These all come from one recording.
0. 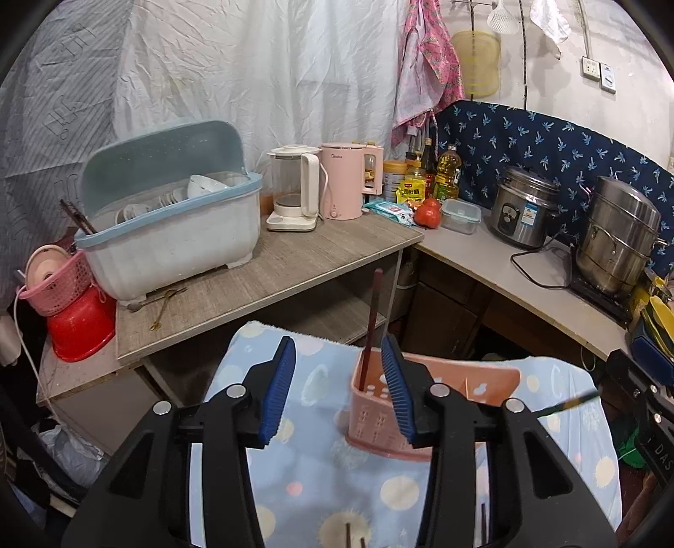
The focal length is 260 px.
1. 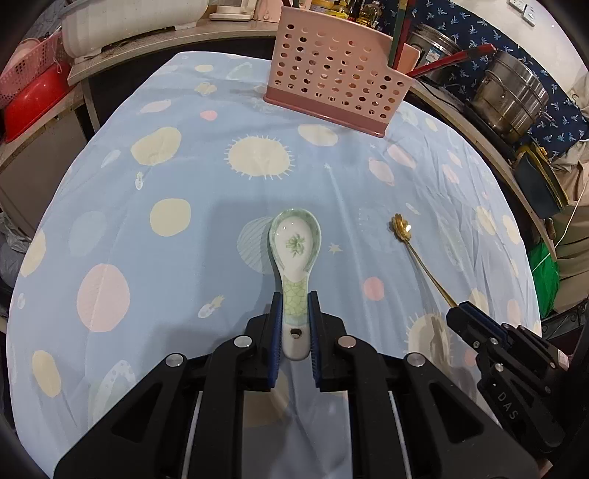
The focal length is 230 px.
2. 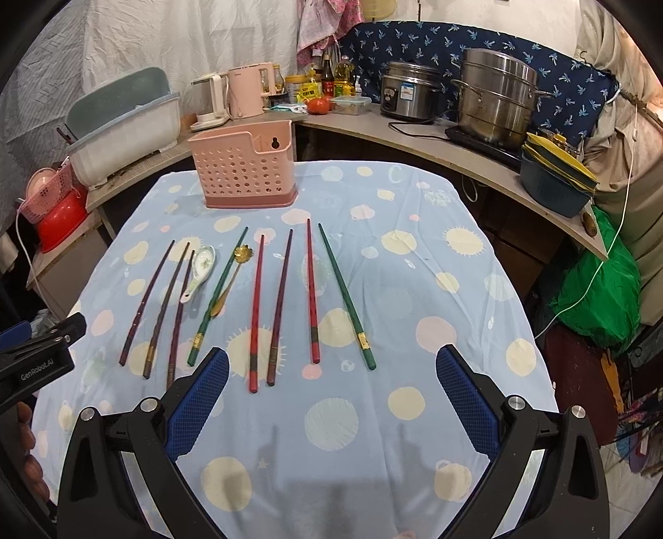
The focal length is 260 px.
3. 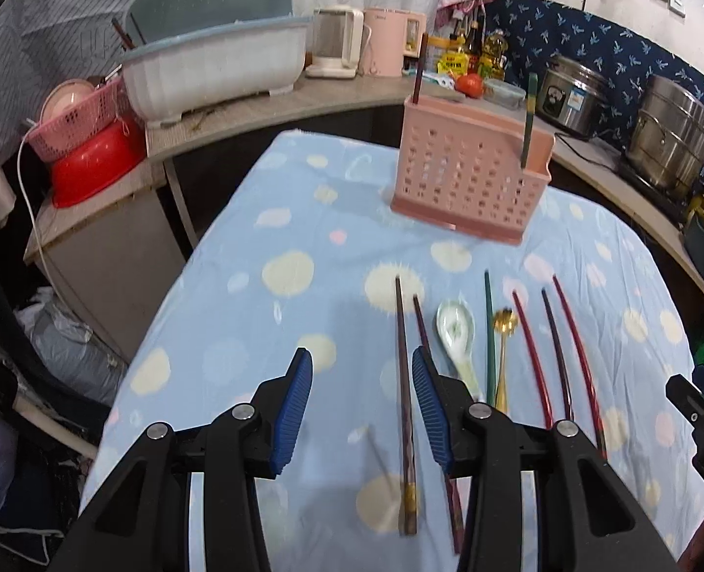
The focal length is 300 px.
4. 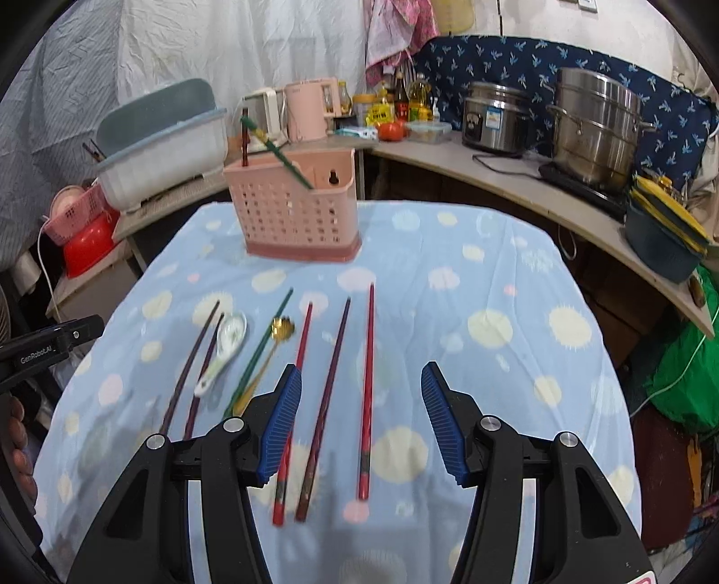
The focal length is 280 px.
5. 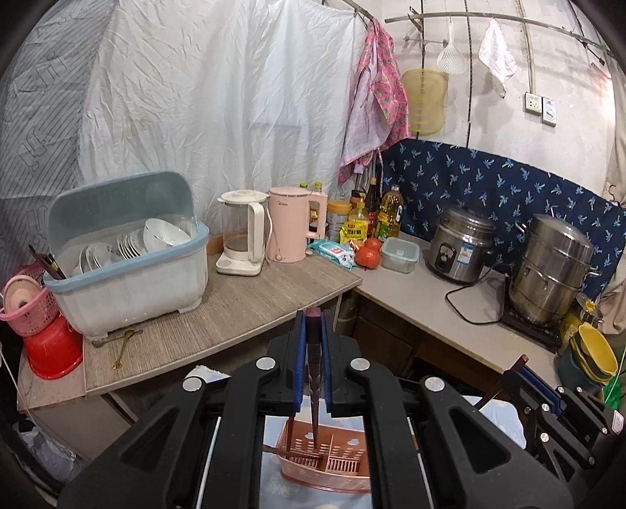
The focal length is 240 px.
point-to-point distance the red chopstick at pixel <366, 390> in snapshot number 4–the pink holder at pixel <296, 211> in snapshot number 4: 24.2 cm
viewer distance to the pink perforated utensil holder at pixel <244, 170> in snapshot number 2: 39.8 cm
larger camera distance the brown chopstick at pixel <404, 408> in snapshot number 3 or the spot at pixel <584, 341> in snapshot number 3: The spot at pixel <584, 341> in snapshot number 3
